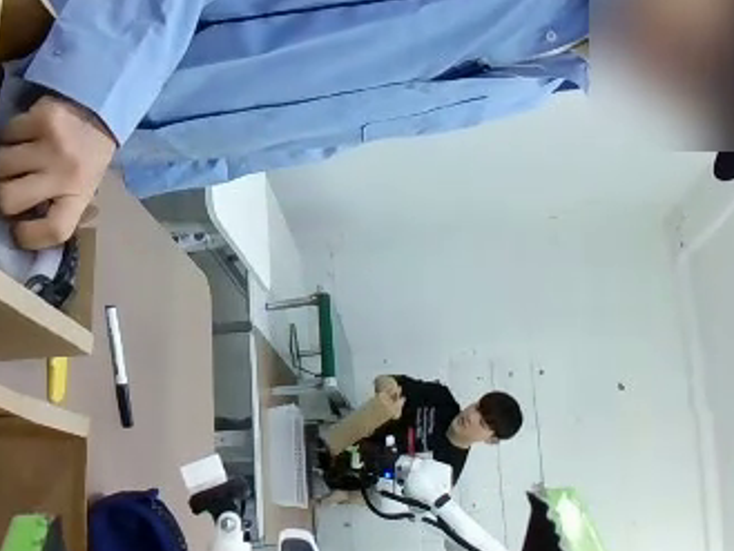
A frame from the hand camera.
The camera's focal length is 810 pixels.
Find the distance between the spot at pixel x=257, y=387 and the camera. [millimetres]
Approx. 2099 millimetres
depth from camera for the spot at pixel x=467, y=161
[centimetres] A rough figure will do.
Approx. 372 centimetres
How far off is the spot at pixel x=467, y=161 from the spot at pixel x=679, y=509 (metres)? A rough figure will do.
Approx. 1.90 metres
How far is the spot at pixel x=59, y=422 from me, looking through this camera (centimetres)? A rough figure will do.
Approx. 51 centimetres
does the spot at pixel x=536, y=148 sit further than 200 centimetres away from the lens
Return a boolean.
True
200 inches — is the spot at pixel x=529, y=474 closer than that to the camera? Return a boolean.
True
